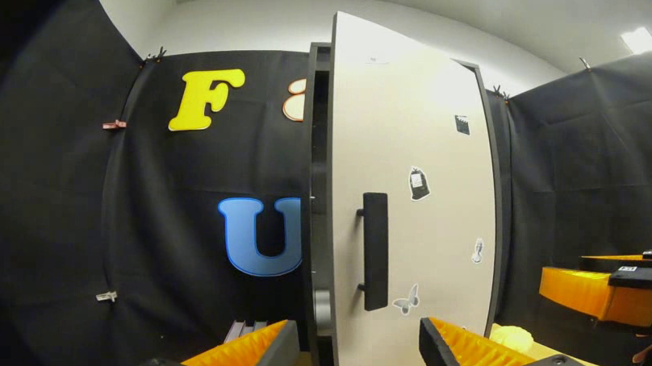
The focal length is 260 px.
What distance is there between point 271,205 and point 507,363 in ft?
2.733

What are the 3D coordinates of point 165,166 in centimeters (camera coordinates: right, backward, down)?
(-59.4, -82.5, -8.0)

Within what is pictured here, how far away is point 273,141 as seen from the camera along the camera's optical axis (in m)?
0.903

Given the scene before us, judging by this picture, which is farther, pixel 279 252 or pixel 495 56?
pixel 495 56

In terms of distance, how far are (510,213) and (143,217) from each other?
1589mm

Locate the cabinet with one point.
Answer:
[319, 148]

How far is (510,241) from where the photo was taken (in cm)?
98.9

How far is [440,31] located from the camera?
1123 millimetres

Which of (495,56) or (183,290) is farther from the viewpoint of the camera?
(495,56)

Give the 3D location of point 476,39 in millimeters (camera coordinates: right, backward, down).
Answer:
(863, -1141, -1026)

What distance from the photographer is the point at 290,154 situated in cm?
90.1

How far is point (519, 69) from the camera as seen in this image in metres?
1.140

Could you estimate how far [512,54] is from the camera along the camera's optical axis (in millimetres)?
1156

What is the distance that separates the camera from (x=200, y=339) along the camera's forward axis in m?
0.737

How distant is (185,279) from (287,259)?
15.66 inches

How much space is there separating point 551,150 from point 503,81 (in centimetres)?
55.7

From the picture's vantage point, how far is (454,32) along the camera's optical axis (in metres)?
1.132

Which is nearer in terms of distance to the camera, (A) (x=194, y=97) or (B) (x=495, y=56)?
(A) (x=194, y=97)
